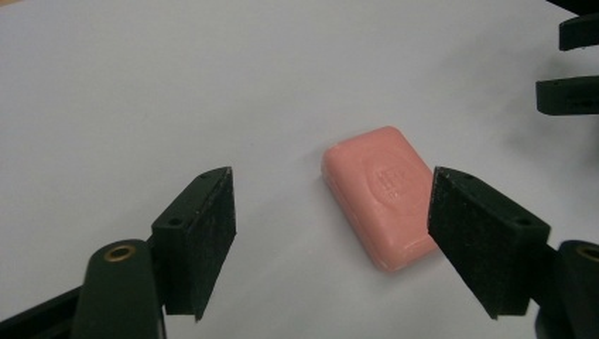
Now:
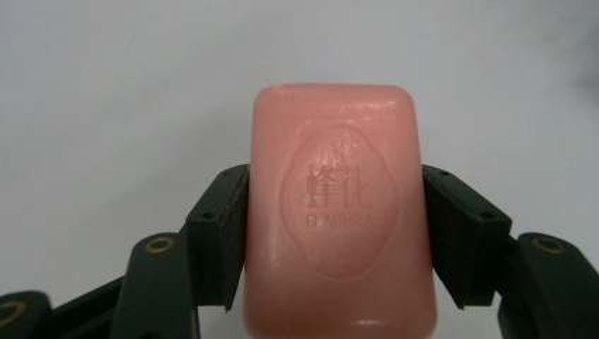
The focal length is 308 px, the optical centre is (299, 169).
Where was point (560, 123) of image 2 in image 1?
[496, 172]
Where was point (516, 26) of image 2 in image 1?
[454, 97]
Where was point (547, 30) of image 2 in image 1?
[479, 100]
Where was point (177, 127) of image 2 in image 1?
[177, 184]
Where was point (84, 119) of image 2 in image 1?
[101, 179]
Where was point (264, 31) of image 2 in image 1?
[251, 108]
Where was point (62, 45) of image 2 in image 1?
[89, 123]
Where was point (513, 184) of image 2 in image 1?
hidden
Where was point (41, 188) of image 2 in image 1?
[60, 236]
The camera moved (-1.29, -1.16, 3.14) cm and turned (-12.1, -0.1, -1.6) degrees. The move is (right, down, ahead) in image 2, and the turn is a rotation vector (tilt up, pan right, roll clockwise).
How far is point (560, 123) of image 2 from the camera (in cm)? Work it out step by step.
Match in image 1: (496, 172)
Lens distortion: small
Corrected for the turn = (496, 172) rotated by (12.1, 0.1, 1.6) degrees = (501, 112)
Shift in x = 501 - 560 = -59 px
Pixels from centre = 501 - 299 = 202 px
Depth = (focal length × move right - pixels from centre × move ahead) / shift = (308 × (-1.29) - 202 × 3.14) / (-59) = (-397.32 - 634.28) / (-59) = -1031.6 / (-59) = 17.5 cm
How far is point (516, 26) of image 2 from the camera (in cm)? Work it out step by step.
Match in image 1: (454, 97)
Lens distortion: small
Corrected for the turn = (454, 97) rotated by (12.1, 0.1, 1.6) degrees = (469, 28)
Shift in x = 469 - 516 = -47 px
Pixels from centre = 469 - 299 = 170 px
Depth = (focal length × move right - pixels from centre × move ahead) / shift = (308 × (-1.29) - 170 × 3.14) / (-47) = (-397.32 - 533.8) / (-47) = -931.12 / (-47) = 19.8 cm
